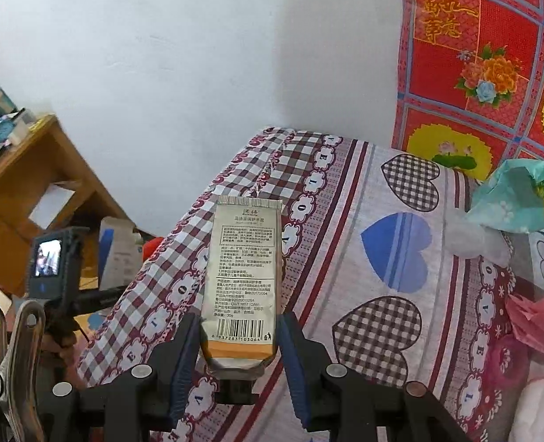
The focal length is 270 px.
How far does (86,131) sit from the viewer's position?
65.6 centimetres

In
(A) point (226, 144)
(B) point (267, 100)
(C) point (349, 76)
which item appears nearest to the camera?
(C) point (349, 76)

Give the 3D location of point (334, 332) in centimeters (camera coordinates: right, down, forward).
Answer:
(4.9, 8.3, 19.1)

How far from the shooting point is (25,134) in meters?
0.654

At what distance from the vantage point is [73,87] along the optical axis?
50.2 centimetres

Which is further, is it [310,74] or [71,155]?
[71,155]

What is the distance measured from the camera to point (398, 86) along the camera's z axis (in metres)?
0.243

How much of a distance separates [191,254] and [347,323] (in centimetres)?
15.7

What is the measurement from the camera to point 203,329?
10.9cm

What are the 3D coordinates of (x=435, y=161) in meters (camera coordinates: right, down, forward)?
(0.204, -0.078, 0.288)

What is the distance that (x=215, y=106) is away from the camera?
15.67 inches

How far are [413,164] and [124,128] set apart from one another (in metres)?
0.604

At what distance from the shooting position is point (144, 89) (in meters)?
0.428

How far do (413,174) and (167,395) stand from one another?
30.3 cm

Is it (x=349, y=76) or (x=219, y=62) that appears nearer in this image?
(x=349, y=76)

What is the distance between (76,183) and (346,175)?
1150mm

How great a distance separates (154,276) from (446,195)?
1.045ft

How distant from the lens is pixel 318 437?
0.142m

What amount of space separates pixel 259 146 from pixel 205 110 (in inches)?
5.52

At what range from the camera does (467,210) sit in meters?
0.237

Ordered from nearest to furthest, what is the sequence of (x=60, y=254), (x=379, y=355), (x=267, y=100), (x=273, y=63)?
1. (x=379, y=355)
2. (x=60, y=254)
3. (x=273, y=63)
4. (x=267, y=100)

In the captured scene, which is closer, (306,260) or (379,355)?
(379,355)

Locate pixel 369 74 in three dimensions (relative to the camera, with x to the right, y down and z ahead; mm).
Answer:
(110, -162, 253)
